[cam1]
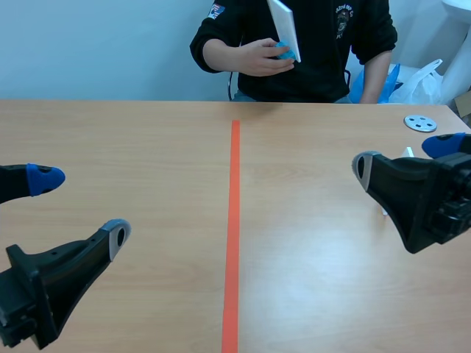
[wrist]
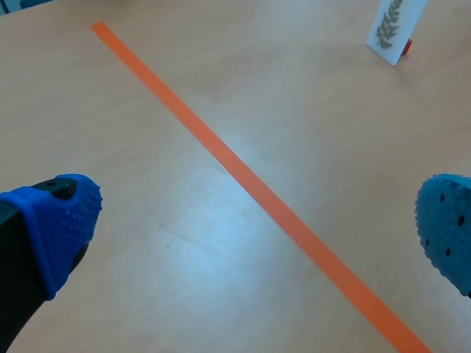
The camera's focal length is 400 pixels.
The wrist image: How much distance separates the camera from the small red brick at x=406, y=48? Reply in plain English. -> Along the camera's viewing axis, the small red brick at x=406, y=48 is 537 mm out.
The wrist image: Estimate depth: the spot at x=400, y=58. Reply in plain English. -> The picture puts the spot at x=400, y=58 at a depth of 539 mm.
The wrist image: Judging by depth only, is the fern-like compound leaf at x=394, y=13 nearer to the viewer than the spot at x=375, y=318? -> nope
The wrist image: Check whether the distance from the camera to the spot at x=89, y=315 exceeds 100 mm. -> yep
